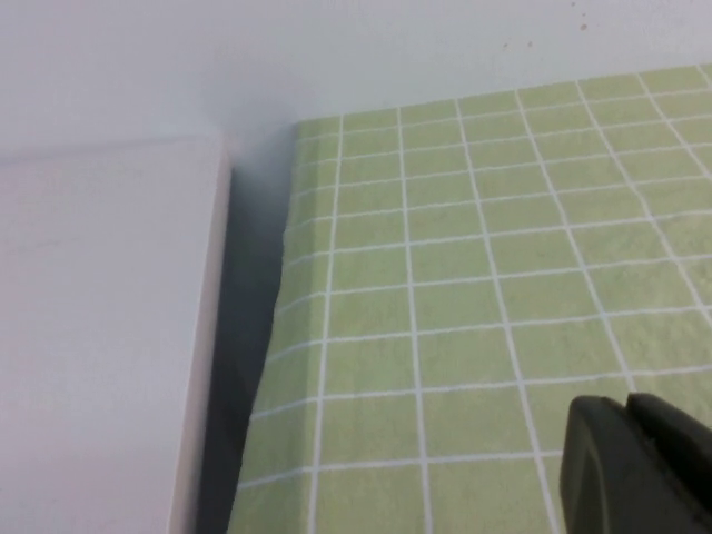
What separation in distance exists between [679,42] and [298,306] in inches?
15.17

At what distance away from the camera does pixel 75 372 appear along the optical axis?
39.4cm

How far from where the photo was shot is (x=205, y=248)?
0.47 meters

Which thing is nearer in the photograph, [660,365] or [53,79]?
[660,365]

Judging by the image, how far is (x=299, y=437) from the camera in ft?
1.04

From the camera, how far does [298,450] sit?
1.024 ft

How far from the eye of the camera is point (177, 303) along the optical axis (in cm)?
42.6

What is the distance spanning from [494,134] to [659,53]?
161 millimetres

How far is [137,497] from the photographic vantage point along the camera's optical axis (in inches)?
12.57

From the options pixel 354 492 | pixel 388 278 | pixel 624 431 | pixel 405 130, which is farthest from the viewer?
pixel 405 130

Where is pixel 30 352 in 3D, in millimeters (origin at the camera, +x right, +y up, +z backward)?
(-197, -46, -416)

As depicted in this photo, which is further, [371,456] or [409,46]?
[409,46]

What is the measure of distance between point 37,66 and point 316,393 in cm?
37.5

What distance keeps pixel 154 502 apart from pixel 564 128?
377 millimetres

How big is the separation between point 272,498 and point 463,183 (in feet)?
0.85

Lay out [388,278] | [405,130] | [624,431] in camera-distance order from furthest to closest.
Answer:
[405,130], [388,278], [624,431]

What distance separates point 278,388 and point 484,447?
0.11 metres

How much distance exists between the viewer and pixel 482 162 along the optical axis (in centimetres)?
47.9

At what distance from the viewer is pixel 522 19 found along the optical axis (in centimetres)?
52.3

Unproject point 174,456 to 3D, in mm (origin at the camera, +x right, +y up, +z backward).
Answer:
(-88, -89, -335)

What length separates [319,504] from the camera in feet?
0.95

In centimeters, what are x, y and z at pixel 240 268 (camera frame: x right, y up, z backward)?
(-11.1, 0.8, -67.3)

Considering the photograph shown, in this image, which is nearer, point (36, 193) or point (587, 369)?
point (587, 369)
